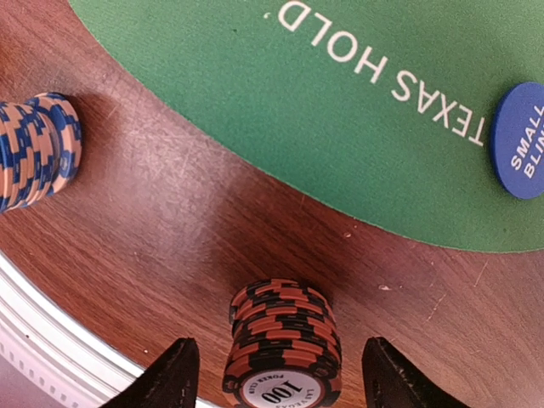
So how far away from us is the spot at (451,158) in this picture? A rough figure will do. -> 0.09m
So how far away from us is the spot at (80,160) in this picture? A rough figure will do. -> 0.10m
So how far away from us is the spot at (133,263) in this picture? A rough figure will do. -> 0.11m
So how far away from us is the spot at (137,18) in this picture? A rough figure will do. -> 0.08m
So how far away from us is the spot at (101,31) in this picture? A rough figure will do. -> 0.08m
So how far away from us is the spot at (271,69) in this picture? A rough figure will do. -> 0.08m
